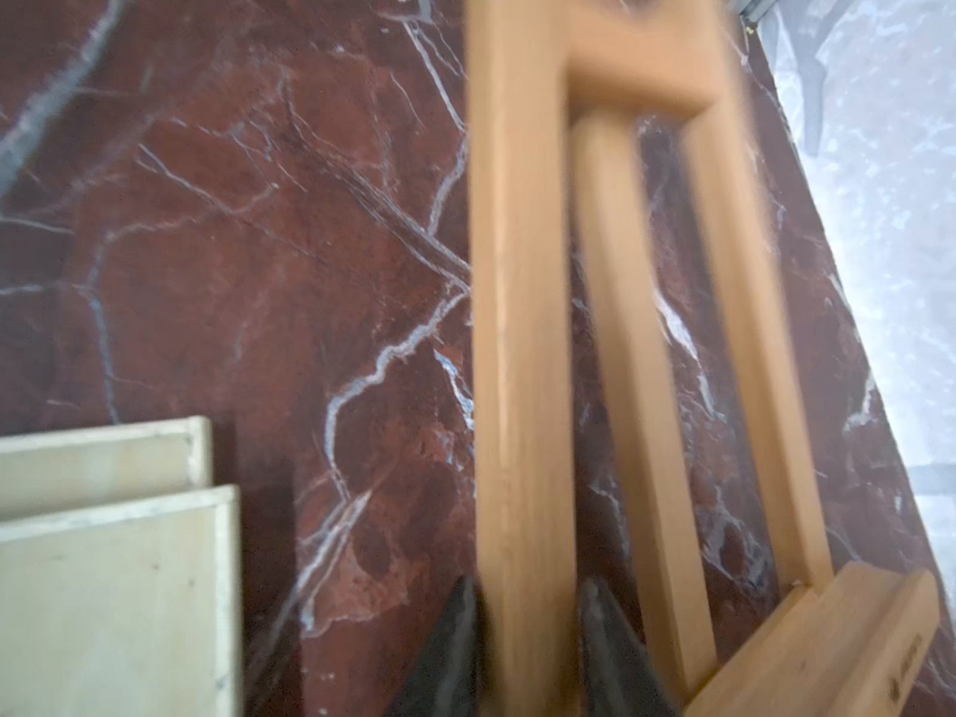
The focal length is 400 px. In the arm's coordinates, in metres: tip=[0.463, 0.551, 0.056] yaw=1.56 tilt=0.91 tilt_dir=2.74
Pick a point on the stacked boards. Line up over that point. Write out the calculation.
Stacked boards: at (91, 590)
Spot straight below the gripper: (529, 591)
Gap right in the picture ≈ -0.086 m
Gap up in the picture ≈ 0.001 m
Picture right, in the arm's axes = (cos(yaw), sin(yaw)) = (cos(1.56), sin(1.56)) = (0.011, 1.000)
Picture up, in the arm's axes = (-sin(yaw), cos(yaw)) = (-1.000, 0.011)
Move = gap right × picture right + gap up × picture up = -0.086 × (0.011, 1.000) + 0.001 × (-1.000, 0.011) = (-0.002, -0.086) m
New position = tip + move = (0.463, 0.551) + (-0.002, -0.086) = (0.461, 0.465) m
Distance to move = √((-0.002)² + (-0.086)²) = 0.086 m
Lined up before the move (within 0.02 m)? 0.086 ≥ 0.02, so no
